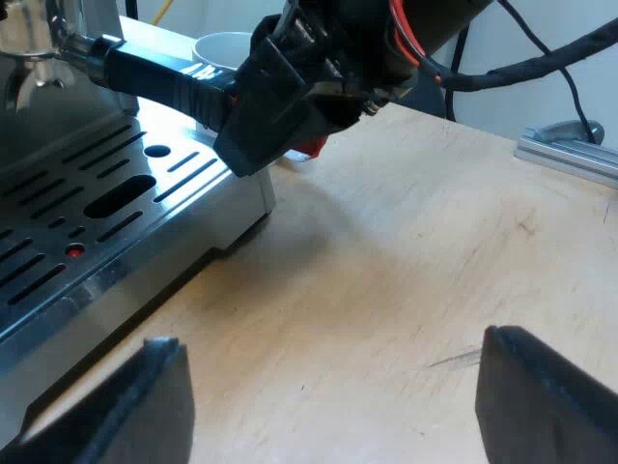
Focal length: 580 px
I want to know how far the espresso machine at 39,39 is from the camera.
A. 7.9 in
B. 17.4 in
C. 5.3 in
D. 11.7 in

D.

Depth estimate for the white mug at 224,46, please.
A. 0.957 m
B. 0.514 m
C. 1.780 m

B.

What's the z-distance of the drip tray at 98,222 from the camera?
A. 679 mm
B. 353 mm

B.

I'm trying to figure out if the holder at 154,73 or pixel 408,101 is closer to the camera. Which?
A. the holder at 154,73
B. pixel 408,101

A.

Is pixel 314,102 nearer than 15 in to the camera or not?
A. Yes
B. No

A.

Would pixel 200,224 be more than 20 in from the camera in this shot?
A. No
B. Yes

A.

